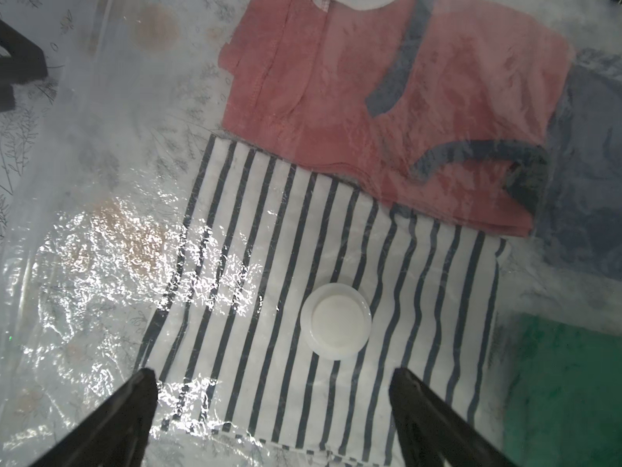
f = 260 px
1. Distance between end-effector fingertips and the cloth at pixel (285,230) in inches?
5.3 in
